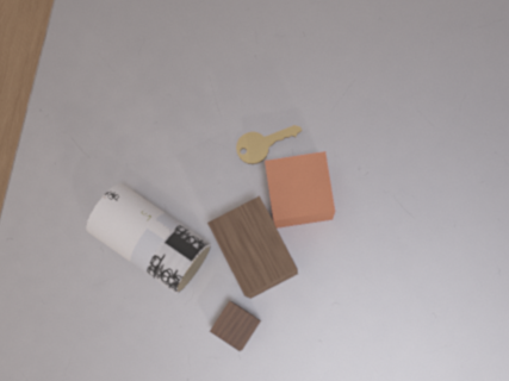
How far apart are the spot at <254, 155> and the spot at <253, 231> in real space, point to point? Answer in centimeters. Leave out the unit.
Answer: 6.6
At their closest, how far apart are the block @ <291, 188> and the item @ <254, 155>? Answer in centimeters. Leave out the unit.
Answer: 0.8
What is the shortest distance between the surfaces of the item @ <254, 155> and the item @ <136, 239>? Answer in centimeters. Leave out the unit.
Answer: 5.1
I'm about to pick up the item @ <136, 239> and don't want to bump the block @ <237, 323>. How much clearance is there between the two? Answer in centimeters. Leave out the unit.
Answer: 2.6
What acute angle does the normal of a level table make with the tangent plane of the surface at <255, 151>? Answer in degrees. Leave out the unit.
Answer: 90
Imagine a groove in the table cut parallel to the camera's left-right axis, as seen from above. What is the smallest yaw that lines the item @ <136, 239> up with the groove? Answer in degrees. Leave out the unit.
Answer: 35
